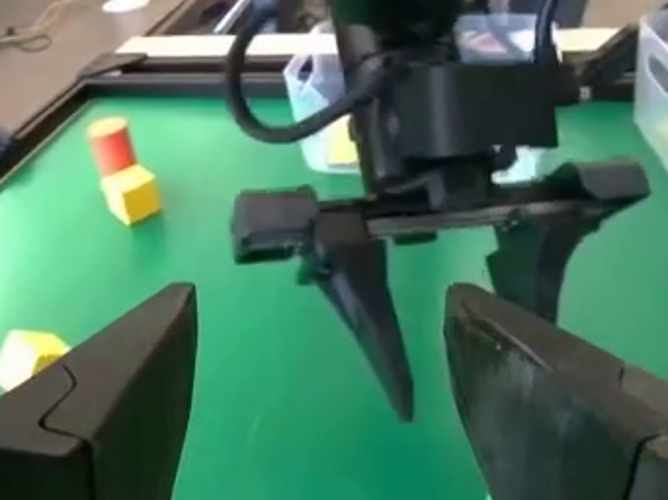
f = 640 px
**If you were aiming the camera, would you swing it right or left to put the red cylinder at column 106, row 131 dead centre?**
left

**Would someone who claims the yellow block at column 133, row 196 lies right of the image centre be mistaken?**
yes

